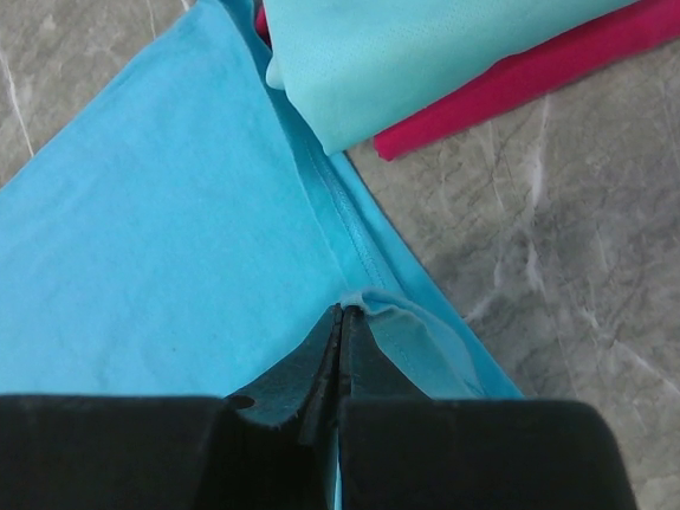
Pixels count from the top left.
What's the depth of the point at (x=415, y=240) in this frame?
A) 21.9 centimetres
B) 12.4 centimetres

A)

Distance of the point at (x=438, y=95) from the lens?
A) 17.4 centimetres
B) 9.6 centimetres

A)

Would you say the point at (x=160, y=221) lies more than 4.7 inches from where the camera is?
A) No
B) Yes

B)

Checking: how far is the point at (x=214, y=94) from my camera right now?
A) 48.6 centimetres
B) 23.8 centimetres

B)

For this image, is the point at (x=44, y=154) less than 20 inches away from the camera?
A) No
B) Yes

B)

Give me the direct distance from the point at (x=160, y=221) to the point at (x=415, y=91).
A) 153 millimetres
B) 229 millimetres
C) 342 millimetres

A)

